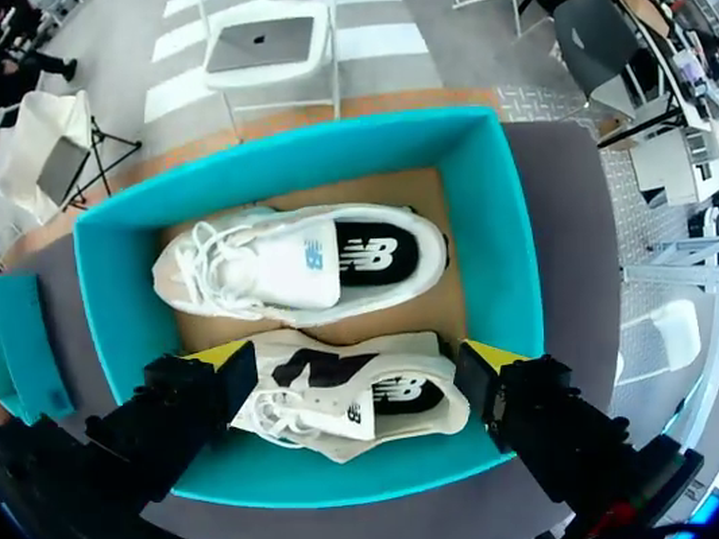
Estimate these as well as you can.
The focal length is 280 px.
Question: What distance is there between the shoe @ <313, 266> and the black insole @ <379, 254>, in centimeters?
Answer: 8 cm.

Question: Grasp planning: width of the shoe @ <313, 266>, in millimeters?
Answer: 88 mm.

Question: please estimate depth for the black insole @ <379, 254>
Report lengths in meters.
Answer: 0.26 m.

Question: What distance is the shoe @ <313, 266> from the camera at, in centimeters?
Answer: 20 cm.

